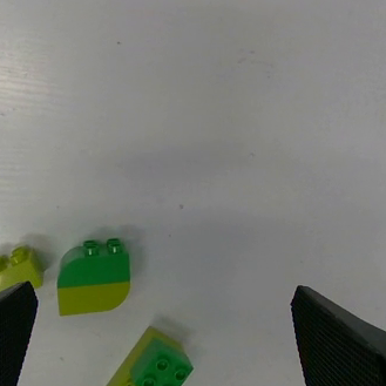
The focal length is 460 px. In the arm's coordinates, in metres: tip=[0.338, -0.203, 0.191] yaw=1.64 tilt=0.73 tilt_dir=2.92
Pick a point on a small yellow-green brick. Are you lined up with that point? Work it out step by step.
Small yellow-green brick: pixel (10, 268)
Going straight down, the gripper lands at: (109, 215)
Gap right in the picture ~ -0.065 m
Gap up in the picture ~ -0.029 m
Picture right, in the arm's axes = (cos(yaw), sin(yaw)) = (cos(1.64), sin(1.64)) = (-0.069, 0.998)
Picture up, in the arm's axes = (-sin(yaw), cos(yaw)) = (-0.998, -0.069)
Move = gap right * picture right + gap up * picture up = -0.065 * (-0.069, 0.998) + (-0.029) * (-0.998, -0.069) = (0.033, -0.063) m
New position = tip + move = (0.338, -0.203) + (0.033, -0.063) = (0.371, -0.266) m
Distance to move = sqrt(0.033**2 + (-0.063)**2) = 0.071 m
Lined up (within 0.02 m)? 0.071 >= 0.02, so no
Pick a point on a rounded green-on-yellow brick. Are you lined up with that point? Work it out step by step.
Rounded green-on-yellow brick: pixel (94, 278)
Going straight down, the gripper lands at: (109, 215)
Gap right in the picture ~ -0.013 m
Gap up in the picture ~ -0.037 m
Picture right, in the arm's axes = (cos(yaw), sin(yaw)) = (cos(1.64), sin(1.64)) = (-0.069, 0.998)
Picture up, in the arm's axes = (-sin(yaw), cos(yaw)) = (-0.998, -0.069)
Move = gap right * picture right + gap up * picture up = -0.013 * (-0.069, 0.998) + (-0.037) * (-0.998, -0.069) = (0.038, -0.010) m
New position = tip + move = (0.338, -0.203) + (0.038, -0.010) = (0.376, -0.213) m
Distance to move = sqrt(0.038**2 + (-0.010)**2) = 0.039 m
Lined up (within 0.02 m)? 0.039 >= 0.02, so no
